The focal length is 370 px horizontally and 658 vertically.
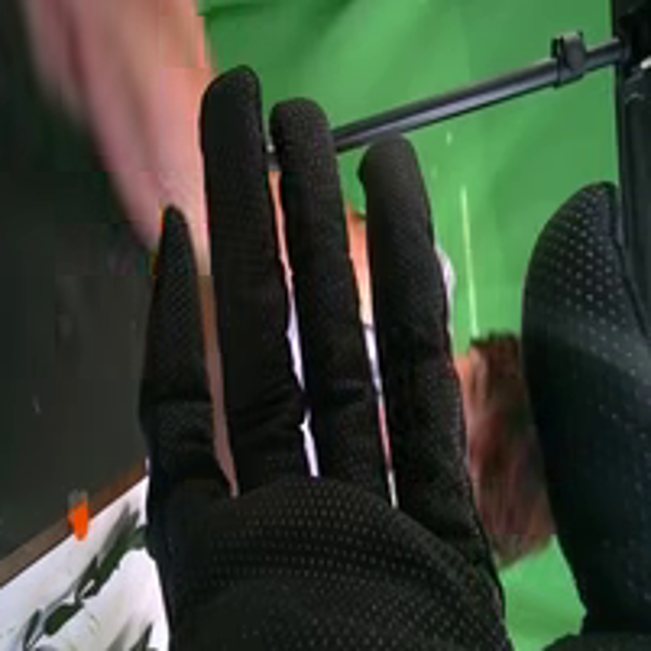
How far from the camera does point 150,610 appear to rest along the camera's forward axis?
0.283 m

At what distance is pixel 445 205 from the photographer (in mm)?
1291

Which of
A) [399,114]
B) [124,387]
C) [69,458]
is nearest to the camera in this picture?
[69,458]

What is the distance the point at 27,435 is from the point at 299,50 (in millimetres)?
1255

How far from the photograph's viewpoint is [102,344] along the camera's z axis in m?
0.258

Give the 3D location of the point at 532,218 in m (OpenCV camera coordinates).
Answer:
(0.709, -0.206, 1.261)

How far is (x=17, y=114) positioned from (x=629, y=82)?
22.17 inches

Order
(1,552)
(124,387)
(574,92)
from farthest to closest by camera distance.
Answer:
(574,92) > (124,387) > (1,552)

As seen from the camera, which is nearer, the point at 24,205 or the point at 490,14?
the point at 24,205

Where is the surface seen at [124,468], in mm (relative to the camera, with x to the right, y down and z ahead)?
(-151, 60, 270)

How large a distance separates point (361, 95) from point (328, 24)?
18.4 centimetres

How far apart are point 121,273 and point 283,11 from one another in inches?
46.62

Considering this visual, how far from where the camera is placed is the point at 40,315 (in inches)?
8.30

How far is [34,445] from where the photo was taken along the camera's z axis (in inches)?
7.92

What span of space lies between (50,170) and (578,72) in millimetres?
495

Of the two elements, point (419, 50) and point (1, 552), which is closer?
point (1, 552)

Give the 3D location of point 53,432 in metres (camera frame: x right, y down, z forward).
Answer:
(-0.163, 0.036, 0.214)

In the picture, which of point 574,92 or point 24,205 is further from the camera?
point 574,92

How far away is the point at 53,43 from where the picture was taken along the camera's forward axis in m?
0.234

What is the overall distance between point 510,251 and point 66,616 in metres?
1.338

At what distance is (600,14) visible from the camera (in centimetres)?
126.5

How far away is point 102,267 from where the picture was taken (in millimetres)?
263

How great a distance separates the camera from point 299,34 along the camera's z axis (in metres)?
1.301
